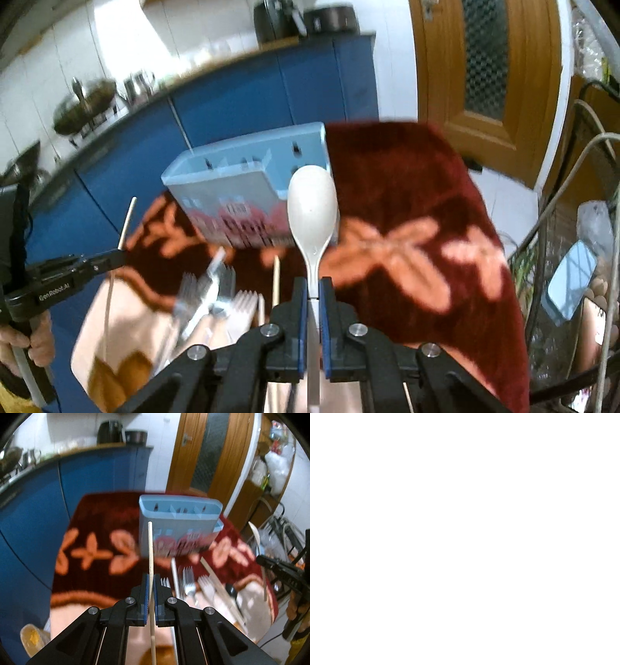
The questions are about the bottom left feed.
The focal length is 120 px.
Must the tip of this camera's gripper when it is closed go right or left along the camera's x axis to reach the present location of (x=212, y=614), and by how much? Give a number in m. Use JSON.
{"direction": "right", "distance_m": 0.038}

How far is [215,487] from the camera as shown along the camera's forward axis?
48.59 inches

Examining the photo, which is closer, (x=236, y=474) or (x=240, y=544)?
(x=240, y=544)

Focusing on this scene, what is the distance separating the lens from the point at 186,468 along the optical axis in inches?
47.48

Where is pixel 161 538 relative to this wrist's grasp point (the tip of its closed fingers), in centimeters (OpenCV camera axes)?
(1.7, -4.9, 8.5)

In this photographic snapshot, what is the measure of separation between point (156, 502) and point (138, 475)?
4.004 feet

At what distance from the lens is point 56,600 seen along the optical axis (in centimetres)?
15.2

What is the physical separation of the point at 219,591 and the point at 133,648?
0.20 m

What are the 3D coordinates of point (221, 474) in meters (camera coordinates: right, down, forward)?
(0.836, -0.871, 1.086)

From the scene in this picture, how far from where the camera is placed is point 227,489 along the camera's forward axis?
117.5 cm

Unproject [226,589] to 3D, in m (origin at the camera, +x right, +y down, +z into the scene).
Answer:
(0.163, 0.096, 0.213)

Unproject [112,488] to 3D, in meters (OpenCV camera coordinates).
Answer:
(-0.329, -0.474, 0.884)

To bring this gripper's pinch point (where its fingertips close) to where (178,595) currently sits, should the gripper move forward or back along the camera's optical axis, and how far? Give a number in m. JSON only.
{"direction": "forward", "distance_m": 0.068}

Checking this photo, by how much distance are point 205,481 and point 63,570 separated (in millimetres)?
1601

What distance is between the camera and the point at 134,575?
21.7cm

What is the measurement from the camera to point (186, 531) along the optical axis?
0.700ft

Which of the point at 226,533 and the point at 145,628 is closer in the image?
the point at 145,628

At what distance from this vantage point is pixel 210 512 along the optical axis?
0.880 ft

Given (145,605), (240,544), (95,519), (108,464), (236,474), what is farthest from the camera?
(236,474)

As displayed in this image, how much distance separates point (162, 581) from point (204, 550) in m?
0.14

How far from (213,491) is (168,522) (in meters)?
1.49

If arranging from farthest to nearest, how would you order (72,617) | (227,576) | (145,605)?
(227,576) > (72,617) > (145,605)

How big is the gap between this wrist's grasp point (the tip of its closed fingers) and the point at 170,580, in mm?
100

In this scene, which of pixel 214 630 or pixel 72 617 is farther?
pixel 72 617

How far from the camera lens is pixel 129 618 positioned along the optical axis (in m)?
0.07

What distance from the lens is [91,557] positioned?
0.24 meters
